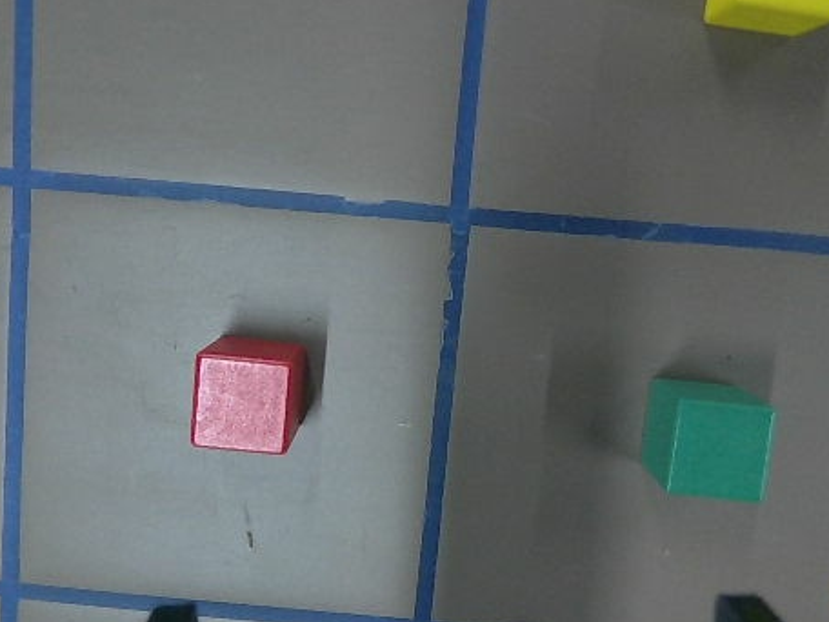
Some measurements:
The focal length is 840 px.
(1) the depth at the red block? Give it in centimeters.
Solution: The red block sits about 41.5 centimeters away.
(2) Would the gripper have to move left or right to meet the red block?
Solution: That's left.
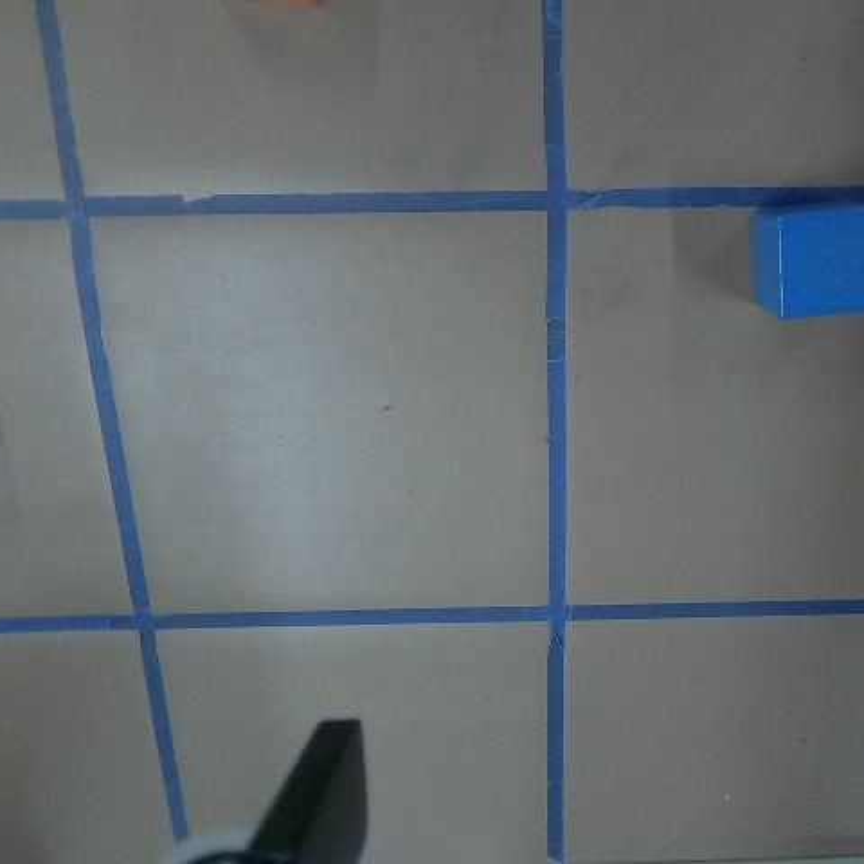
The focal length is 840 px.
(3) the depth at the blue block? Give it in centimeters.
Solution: The blue block sits about 39.2 centimeters away.
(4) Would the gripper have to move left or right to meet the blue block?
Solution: That's right.
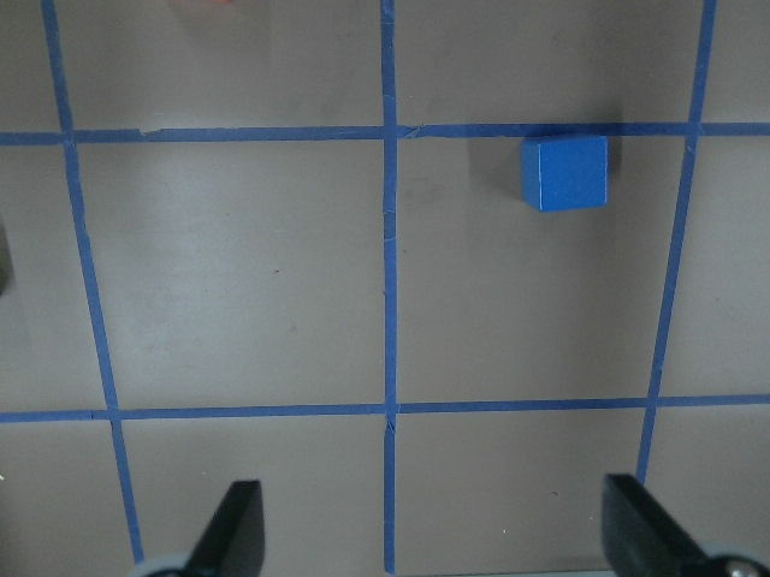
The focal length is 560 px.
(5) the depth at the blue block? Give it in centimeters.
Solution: The blue block sits about 39.1 centimeters away.
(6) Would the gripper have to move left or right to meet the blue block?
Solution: That's right.
